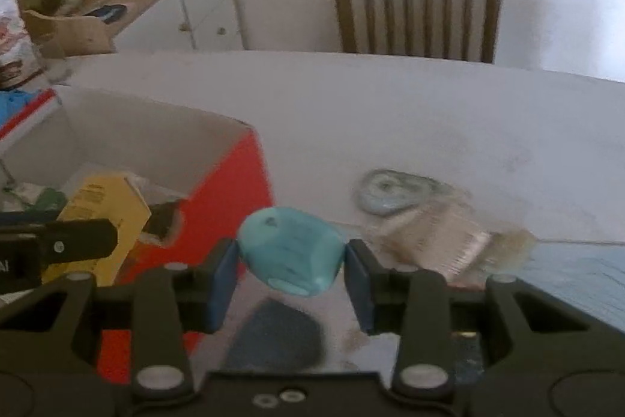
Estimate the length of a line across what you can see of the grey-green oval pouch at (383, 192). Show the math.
Real size ≈ 7.3 cm
Endpoints: (353, 199), (438, 180)
Apparent size = √((438 - 353)² + (199 - 180)²) = 87 px
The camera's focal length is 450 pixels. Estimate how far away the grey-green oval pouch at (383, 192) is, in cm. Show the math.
Distance = focal length · real size / apparent size = 450 · 7.3 / 87 = 37.8 cm
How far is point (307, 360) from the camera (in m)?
0.261
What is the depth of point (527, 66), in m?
1.086
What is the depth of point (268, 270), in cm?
12.2
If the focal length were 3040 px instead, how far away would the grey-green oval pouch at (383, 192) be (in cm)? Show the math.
Distance = focal length · real size / apparent size = 3040 · 7.3 / 87 = 255.1 cm
